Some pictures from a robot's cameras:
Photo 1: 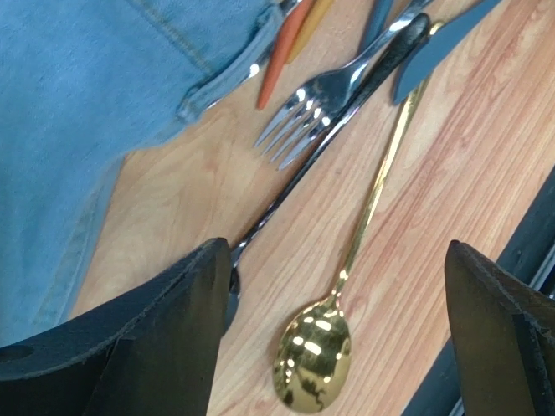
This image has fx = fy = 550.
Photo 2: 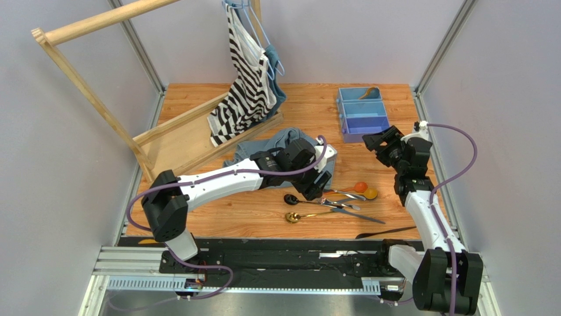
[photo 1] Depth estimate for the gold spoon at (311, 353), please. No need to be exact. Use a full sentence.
The camera is separated from the gold spoon at (311, 353) by 27 cm.
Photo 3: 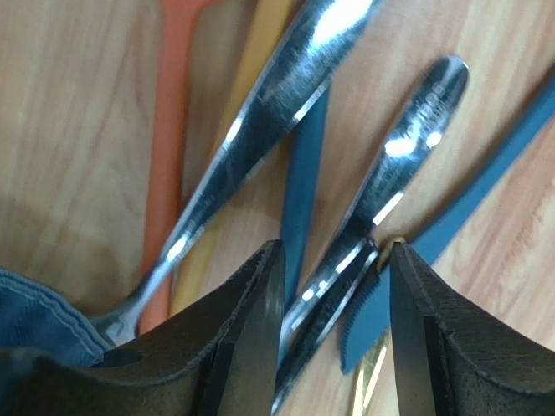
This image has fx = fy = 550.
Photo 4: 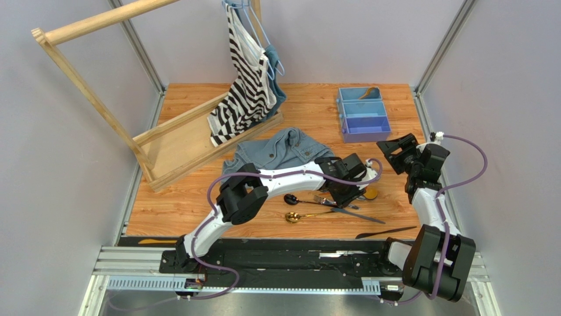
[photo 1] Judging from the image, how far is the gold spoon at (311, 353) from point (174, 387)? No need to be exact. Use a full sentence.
The direct distance between the gold spoon at (311, 353) and point (174, 387) works out to 17 cm.
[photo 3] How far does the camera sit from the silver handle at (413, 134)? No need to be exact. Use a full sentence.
The distance between the camera and the silver handle at (413, 134) comes out to 15 cm.
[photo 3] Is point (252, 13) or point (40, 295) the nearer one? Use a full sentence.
Comparing point (252, 13) and point (40, 295), the smaller distance from the camera belongs to point (252, 13).
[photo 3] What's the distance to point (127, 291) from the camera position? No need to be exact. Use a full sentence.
Along the camera's viewing axis, point (127, 291) is 17 cm out.
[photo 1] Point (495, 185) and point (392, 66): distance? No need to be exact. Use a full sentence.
Point (392, 66) lies at a distance from point (495, 185) of about 9 cm.
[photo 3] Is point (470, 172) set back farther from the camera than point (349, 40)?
yes
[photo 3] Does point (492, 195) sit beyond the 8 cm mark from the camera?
yes
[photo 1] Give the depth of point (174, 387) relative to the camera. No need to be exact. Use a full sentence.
Measured from the camera, point (174, 387) is 10 cm away.
